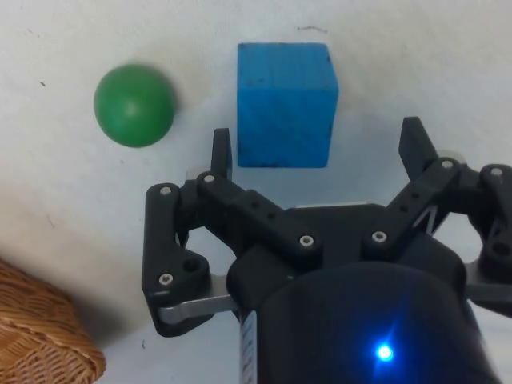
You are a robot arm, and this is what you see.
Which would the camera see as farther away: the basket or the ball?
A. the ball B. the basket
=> B.
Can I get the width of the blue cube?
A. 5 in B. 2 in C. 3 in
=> B.
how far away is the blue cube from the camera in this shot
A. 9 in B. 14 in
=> A.
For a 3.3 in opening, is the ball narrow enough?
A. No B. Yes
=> B.
